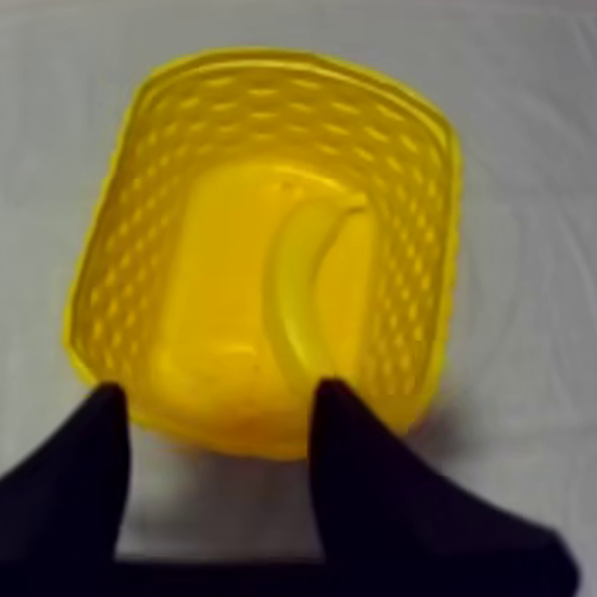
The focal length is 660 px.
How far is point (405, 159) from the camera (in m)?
0.381
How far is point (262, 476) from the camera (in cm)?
37.6
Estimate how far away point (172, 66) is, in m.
0.340
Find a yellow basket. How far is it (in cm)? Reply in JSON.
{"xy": [263, 285], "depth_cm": 41.2}
